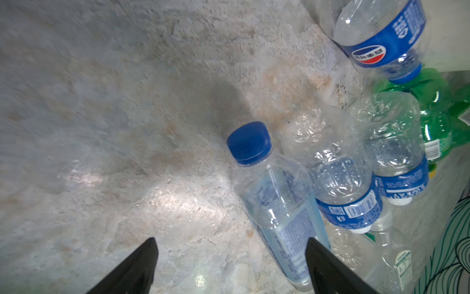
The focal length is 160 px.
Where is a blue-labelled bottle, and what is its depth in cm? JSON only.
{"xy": [385, 113], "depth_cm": 17.9}
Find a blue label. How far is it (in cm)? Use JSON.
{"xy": [381, 49], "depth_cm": 14.9}
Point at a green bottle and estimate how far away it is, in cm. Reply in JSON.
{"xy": [423, 86], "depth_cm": 19.1}
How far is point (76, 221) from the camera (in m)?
0.120
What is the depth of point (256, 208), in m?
0.130
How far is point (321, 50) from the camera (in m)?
0.174
